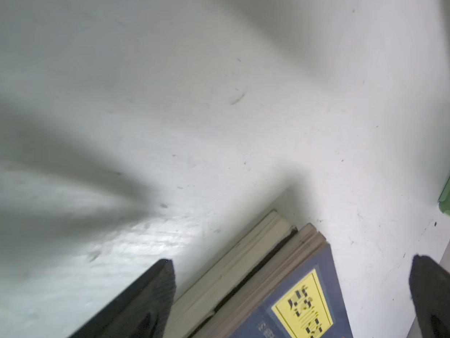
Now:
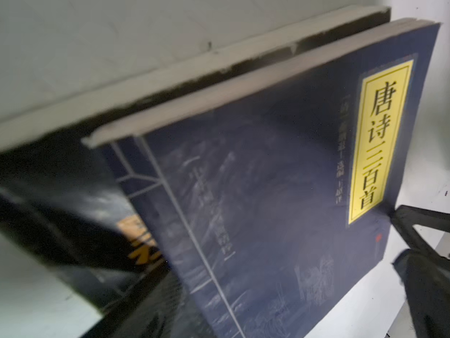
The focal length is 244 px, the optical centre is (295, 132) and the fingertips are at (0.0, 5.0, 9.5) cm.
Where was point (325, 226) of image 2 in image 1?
out of view
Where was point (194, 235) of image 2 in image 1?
out of view
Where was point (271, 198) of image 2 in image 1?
out of view
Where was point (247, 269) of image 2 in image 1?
out of view
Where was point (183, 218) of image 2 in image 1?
out of view
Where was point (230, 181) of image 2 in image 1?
out of view
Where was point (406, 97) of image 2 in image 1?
[321, 282]
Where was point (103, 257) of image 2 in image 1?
out of view
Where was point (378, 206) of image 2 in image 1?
[330, 327]
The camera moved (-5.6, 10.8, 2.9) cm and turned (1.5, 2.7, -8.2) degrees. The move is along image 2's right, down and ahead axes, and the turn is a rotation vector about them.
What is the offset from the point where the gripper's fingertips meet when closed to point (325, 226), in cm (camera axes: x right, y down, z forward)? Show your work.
Same point in image 1: out of view, so can't triangulate
Depth ≈ 13.1 cm
Right of the camera ≈ 1.6 cm
Down from the camera ≈ 4.7 cm
From the fingertips = (right, down, depth) - fingertips = (1.6, 4.7, 13.1) - (0.0, 5.0, 9.5) = (1.6, -0.3, 3.6) cm
Is that point where the fingertips would close? no
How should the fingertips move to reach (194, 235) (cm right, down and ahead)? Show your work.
Same point in image 1: out of view, so can't triangulate
Depth ≈ 8.1 cm
Right of the camera ≈ -3.3 cm
Down from the camera ≈ 3.2 cm
From the fingertips = (right, down, depth) - fingertips = (-3.3, 3.2, 8.1) - (0.0, 5.0, 9.5) = (-3.3, -1.8, -1.4) cm
Is that point where the fingertips would close? no
